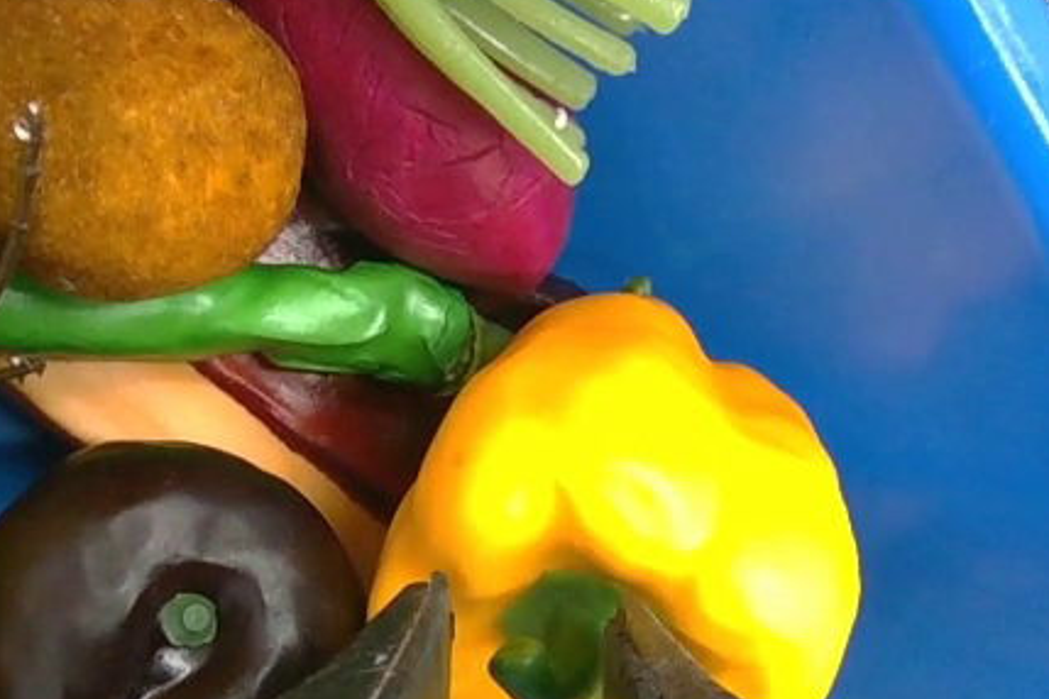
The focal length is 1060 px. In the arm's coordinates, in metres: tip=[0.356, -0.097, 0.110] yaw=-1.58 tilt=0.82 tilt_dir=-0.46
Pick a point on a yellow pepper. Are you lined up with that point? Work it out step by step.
Yellow pepper: pixel (629, 470)
Spot straight below the gripper: (522, 614)
Gap right in the picture: about 0.011 m
Gap up in the picture: about 0.021 m
Picture right, in the arm's axes = (cos(yaw), sin(yaw)) = (cos(-1.58), sin(-1.58)) = (-0.009, -1.000)
Picture up, in the arm's axes = (-sin(yaw), cos(yaw)) = (1.000, -0.009)
Move = gap right * picture right + gap up * picture up = 0.011 * (-0.009, -1.000) + 0.021 * (1.000, -0.009) = (0.021, -0.011) m
Goal = tip + move = (0.356, -0.097) + (0.021, -0.011) = (0.377, -0.108) m
Distance to move = sqrt(0.021^2 + (-0.011)^2) = 0.024 m
Lined up (within 0.02 m)? 0.024 >= 0.02, so no
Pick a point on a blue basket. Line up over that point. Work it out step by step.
Blue basket: pixel (869, 191)
Spot straight below the gripper: (522, 614)
Gap right in the picture: about 0.053 m
Gap up in the picture: about 0.059 m
Picture right, in the arm's axes = (cos(yaw), sin(yaw)) = (cos(-1.58), sin(-1.58)) = (-0.009, -1.000)
Picture up, in the arm's axes = (-sin(yaw), cos(yaw)) = (1.000, -0.009)
Move = gap right * picture right + gap up * picture up = 0.053 * (-0.009, -1.000) + 0.059 * (1.000, -0.009) = (0.059, -0.054) m
Goal = tip + move = (0.356, -0.097) + (0.059, -0.054) = (0.415, -0.151) m
Distance to move = sqrt(0.059^2 + (-0.054)^2) = 0.080 m
Already lined up (within 0.02 m)? 0.080 >= 0.02, so no
